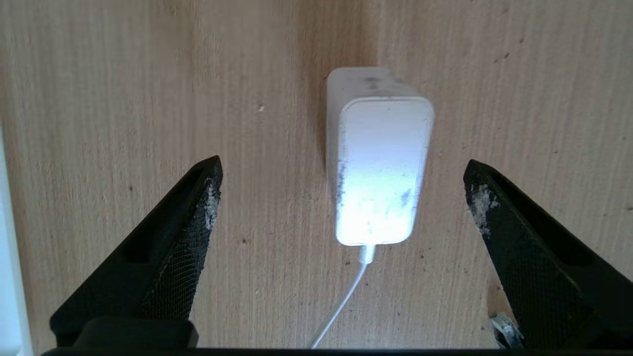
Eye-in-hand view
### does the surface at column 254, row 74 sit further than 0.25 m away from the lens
no

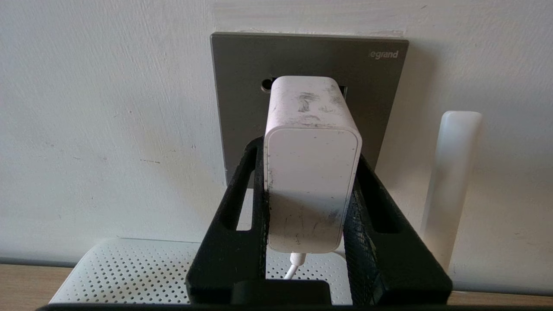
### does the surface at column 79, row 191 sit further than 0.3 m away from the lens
no

